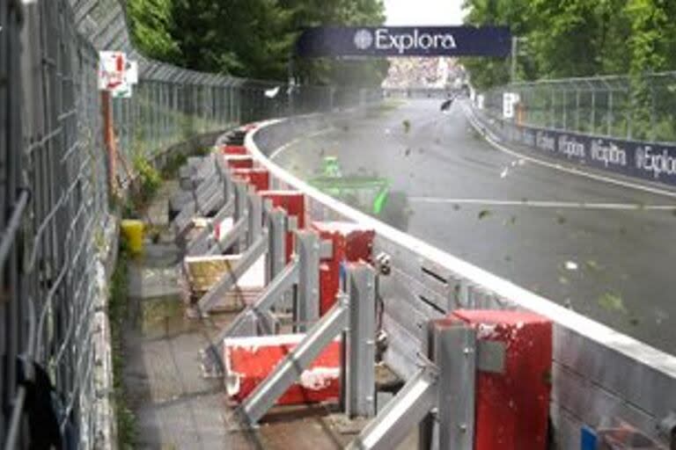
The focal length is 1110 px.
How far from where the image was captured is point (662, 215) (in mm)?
20000

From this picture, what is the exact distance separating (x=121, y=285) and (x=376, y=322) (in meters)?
5.08

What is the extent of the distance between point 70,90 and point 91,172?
3.01 meters

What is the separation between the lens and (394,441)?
195 inches

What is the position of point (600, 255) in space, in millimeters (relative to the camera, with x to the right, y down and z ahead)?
(3520, 407, 14852)

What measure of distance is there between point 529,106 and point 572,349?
41.7 metres

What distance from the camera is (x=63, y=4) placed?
5.25 meters

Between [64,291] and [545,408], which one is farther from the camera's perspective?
[545,408]

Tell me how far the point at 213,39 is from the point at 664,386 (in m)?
54.0

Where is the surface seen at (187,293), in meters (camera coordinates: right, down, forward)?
(-1.42, 0.64, 10.45)

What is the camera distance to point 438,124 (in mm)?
72625

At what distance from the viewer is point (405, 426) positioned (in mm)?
4895

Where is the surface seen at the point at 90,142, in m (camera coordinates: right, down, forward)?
(-2.00, -0.67, 8.97)

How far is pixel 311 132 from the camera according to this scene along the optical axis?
2212 inches

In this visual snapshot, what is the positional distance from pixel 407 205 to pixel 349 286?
12826 millimetres

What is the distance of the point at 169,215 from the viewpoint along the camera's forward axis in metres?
16.5

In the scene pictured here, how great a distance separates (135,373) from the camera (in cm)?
809

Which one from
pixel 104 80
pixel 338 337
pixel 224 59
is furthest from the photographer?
pixel 224 59

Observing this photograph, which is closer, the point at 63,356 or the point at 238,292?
the point at 63,356

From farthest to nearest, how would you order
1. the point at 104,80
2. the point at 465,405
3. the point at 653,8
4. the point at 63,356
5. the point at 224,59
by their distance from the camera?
the point at 224,59
the point at 653,8
the point at 104,80
the point at 465,405
the point at 63,356

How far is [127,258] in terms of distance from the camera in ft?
44.0

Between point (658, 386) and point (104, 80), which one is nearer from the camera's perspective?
point (658, 386)

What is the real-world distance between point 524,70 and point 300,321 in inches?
2695
